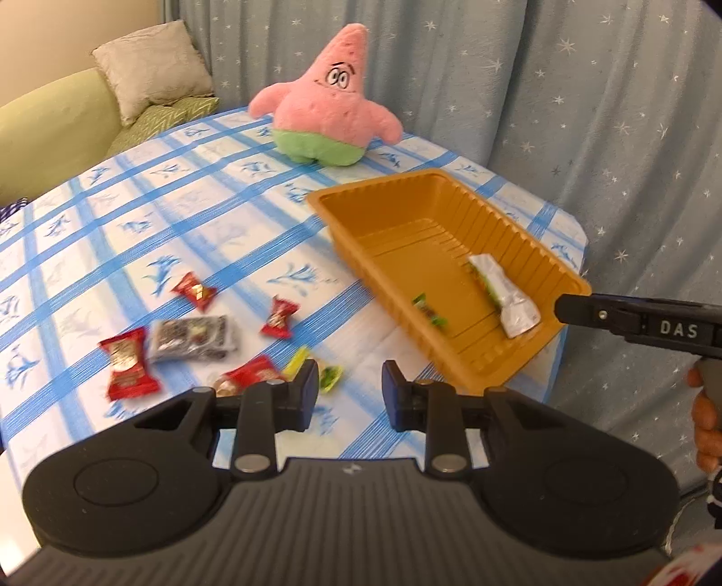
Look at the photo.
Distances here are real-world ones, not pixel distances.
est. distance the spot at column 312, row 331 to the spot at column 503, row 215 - 27.1 cm.
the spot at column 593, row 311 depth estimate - 17.4 cm.
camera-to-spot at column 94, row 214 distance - 41.1 cm.
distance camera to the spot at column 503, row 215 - 38.6 cm.
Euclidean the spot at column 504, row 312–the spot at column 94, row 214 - 59.2 cm.
